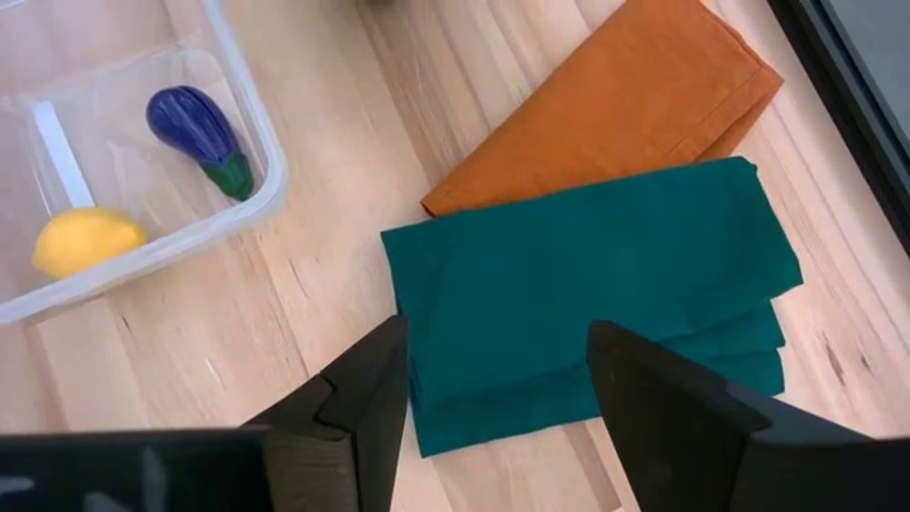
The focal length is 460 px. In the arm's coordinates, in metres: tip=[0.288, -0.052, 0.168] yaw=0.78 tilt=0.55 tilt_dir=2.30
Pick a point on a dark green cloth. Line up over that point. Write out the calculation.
Dark green cloth: at (651, 251)
Going straight down, the gripper lands at: (462, 346)
Error right in the image ~ 0.115 m
Error up in the image ~ 0.056 m
Image right, in the arm's axes = (cos(yaw), sin(yaw)) = (cos(0.78), sin(0.78)) = (0.711, 0.703)
Image up, in the arm's axes = (-sin(yaw), cos(yaw)) = (-0.703, 0.711)
Move = error right * image right + error up * image up = 0.115 * (0.711, 0.703) + 0.056 * (-0.703, 0.711) = (0.042, 0.121) m
Goal = tip + move = (0.288, -0.052) + (0.042, 0.121) = (0.330, 0.069) m
Length of the move = sqrt(0.042**2 + 0.121**2) = 0.128 m
Lined up to begin with (within 0.02 m)? 0.128 >= 0.02, so no
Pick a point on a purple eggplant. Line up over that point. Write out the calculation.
Purple eggplant: at (188, 121)
Going straight down, the gripper lands at: (462, 346)
Error right in the image ~ -0.152 m
Error up in the image ~ 0.121 m
Image right, in the arm's axes = (cos(yaw), sin(yaw)) = (cos(0.78), sin(0.78)) = (0.711, 0.703)
Image up, in the arm's axes = (-sin(yaw), cos(yaw)) = (-0.703, 0.711)
Move = error right * image right + error up * image up = -0.152 * (0.711, 0.703) + 0.121 * (-0.703, 0.711) = (-0.193, -0.021) m
Goal = tip + move = (0.288, -0.052) + (-0.193, -0.021) = (0.095, -0.073) m
Length of the move = sqrt((-0.193)**2 + (-0.021)**2) = 0.194 m
Lined up to begin with (within 0.02 m)? 0.194 >= 0.02, so no
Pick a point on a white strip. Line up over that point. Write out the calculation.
White strip: at (43, 111)
Going straight down, the gripper lands at: (462, 346)
Error right in the image ~ -0.257 m
Error up in the image ~ 0.141 m
Image right, in the arm's axes = (cos(yaw), sin(yaw)) = (cos(0.78), sin(0.78)) = (0.711, 0.703)
Image up, in the arm's axes = (-sin(yaw), cos(yaw)) = (-0.703, 0.711)
Move = error right * image right + error up * image up = -0.257 * (0.711, 0.703) + 0.141 * (-0.703, 0.711) = (-0.282, -0.080) m
Goal = tip + move = (0.288, -0.052) + (-0.282, -0.080) = (0.006, -0.132) m
Length of the move = sqrt((-0.282)**2 + (-0.080)**2) = 0.293 m
Lined up to begin with (within 0.02 m)? 0.293 >= 0.02, so no
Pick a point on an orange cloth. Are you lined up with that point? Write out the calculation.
Orange cloth: at (651, 101)
Going straight down, the gripper lands at: (462, 346)
Error right in the image ~ 0.125 m
Error up in the image ~ 0.156 m
Image right, in the arm's axes = (cos(yaw), sin(yaw)) = (cos(0.78), sin(0.78)) = (0.711, 0.703)
Image up, in the arm's axes = (-sin(yaw), cos(yaw)) = (-0.703, 0.711)
Move = error right * image right + error up * image up = 0.125 * (0.711, 0.703) + 0.156 * (-0.703, 0.711) = (-0.021, 0.199) m
Goal = tip + move = (0.288, -0.052) + (-0.021, 0.199) = (0.267, 0.147) m
Length of the move = sqrt((-0.021)**2 + 0.199**2) = 0.200 m
Lined up (within 0.02 m)? 0.200 >= 0.02, so no
